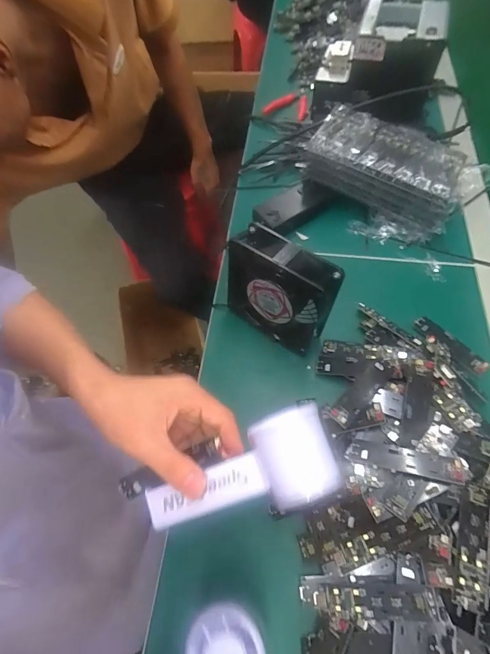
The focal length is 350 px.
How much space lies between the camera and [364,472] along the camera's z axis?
32.5cm

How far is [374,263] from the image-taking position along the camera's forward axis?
1.670 feet

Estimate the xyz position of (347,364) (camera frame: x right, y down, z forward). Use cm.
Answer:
(11.8, 4.3, 40.8)

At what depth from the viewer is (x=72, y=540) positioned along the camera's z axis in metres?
0.317

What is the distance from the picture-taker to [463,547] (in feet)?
0.941

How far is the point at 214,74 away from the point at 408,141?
1.213 m

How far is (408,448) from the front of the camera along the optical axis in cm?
32.6

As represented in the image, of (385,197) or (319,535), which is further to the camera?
(385,197)

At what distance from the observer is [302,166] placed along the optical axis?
585 mm

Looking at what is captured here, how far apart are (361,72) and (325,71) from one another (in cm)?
5.8

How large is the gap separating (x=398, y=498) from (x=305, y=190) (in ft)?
1.388

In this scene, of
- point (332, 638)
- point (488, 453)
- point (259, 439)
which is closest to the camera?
point (259, 439)

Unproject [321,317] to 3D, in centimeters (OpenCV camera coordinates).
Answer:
(8.8, -1.0, 40.7)

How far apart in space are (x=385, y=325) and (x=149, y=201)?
0.712 metres

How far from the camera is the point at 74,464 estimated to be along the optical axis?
1.214 feet

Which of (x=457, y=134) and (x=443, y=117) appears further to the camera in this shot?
(x=443, y=117)

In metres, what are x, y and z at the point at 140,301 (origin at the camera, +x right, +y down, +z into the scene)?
(-0.319, -0.077, 1.079)

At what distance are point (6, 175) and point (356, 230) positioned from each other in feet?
1.850

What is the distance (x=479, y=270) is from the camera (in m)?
0.486

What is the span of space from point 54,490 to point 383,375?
1.102ft

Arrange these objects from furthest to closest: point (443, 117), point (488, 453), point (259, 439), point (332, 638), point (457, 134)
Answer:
point (443, 117)
point (457, 134)
point (488, 453)
point (332, 638)
point (259, 439)

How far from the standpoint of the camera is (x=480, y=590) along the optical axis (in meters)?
0.273

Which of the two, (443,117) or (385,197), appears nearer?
(385,197)
